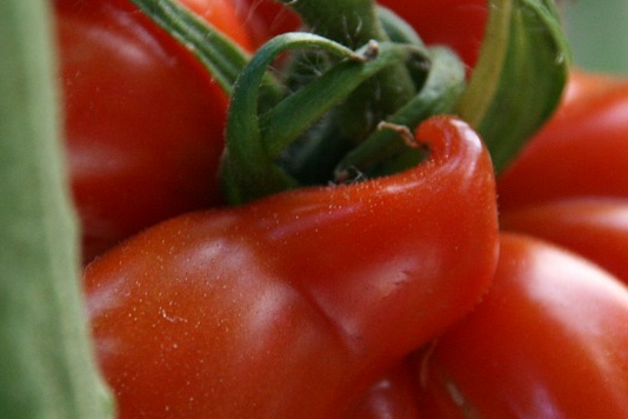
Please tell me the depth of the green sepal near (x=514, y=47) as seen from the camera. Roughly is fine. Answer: 23 centimetres
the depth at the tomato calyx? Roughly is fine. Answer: 24 centimetres
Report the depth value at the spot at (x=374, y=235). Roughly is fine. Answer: 22 centimetres
